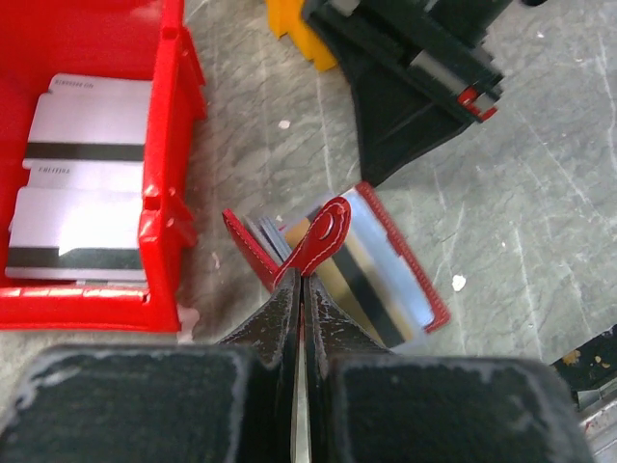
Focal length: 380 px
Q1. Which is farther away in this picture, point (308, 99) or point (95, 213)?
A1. point (308, 99)

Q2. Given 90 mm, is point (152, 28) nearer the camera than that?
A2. no

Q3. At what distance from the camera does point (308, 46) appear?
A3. 260 mm

